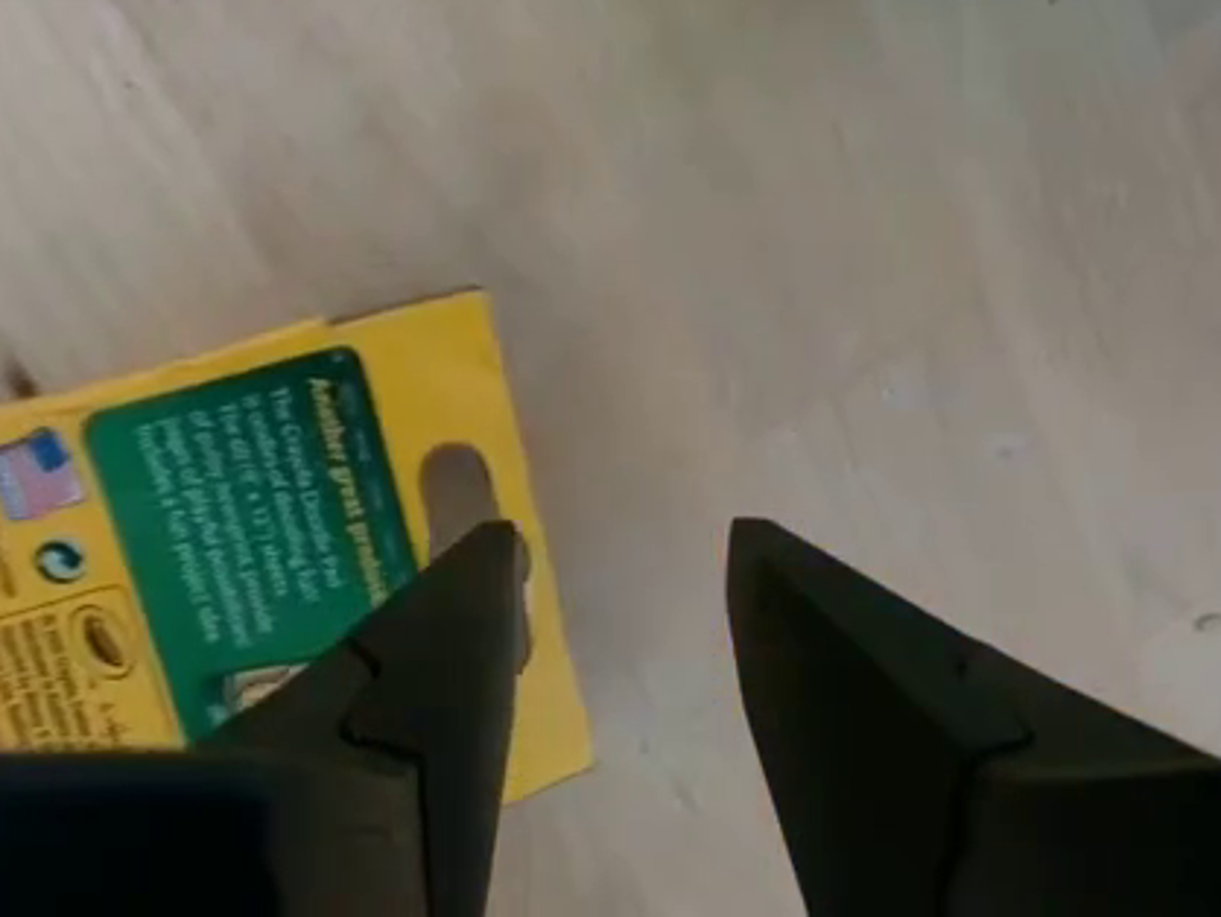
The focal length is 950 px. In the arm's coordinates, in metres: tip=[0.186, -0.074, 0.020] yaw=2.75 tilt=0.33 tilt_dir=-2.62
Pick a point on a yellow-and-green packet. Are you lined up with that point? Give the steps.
Yellow-and-green packet: pixel (89, 585)
Going straight down, the gripper lands at: (553, 497)
Error right in the picture ≈ -0.062 m
Error up in the picture ≈ -0.006 m
Picture right, in the arm's axes = (cos(yaw), sin(yaw)) = (cos(2.75), sin(2.75)) = (-0.924, 0.382)
Picture up, in the arm's axes = (-sin(yaw), cos(yaw)) = (-0.382, -0.924)
Move = error right * picture right + error up * picture up = -0.062 * (-0.924, 0.382) + (-0.006) * (-0.382, -0.924) = (0.060, -0.018) m
Goal = tip + move = (0.186, -0.074) + (0.060, -0.018) = (0.246, -0.092) m
Length of the move = sqrt(0.060^2 + (-0.018)^2) = 0.063 m
Lined up (within 0.02 m)? 0.063 >= 0.02, so no
